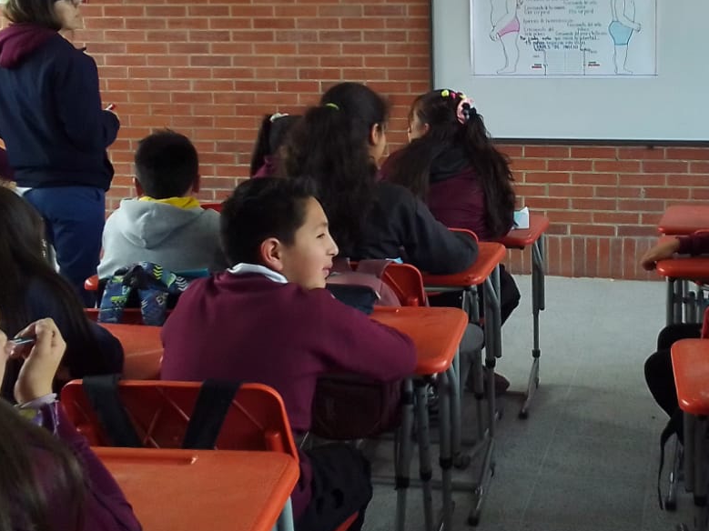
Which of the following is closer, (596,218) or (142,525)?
(142,525)

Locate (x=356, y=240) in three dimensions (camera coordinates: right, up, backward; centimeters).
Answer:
(1, 7, -285)

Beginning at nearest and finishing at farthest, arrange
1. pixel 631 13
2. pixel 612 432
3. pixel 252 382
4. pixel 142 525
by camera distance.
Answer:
1. pixel 142 525
2. pixel 252 382
3. pixel 612 432
4. pixel 631 13

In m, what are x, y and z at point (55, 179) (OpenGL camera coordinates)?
(-1.02, 0.30, -3.65)

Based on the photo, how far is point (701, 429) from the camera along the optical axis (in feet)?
6.78

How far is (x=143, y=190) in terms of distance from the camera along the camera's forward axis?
9.63 ft

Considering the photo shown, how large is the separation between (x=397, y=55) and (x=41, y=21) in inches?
85.3

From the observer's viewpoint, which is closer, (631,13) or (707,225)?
(707,225)

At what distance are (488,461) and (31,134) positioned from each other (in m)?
1.89

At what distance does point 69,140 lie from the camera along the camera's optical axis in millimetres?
3593

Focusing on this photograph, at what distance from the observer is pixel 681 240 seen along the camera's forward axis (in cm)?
283

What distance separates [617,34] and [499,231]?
1923 millimetres

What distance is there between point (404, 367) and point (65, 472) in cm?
88

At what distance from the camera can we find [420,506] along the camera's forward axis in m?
2.95

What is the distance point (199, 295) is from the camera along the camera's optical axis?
200 centimetres

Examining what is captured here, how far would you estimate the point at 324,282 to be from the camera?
2258 mm

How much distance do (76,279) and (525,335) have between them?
6.09 ft

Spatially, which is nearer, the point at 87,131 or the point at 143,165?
the point at 143,165

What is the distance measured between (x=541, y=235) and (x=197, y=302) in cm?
194

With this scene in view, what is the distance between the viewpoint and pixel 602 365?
3986 millimetres

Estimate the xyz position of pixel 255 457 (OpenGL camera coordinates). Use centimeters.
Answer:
(-14, -29, -159)

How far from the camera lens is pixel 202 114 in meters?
5.62

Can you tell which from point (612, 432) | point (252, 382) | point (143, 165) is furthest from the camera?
point (612, 432)
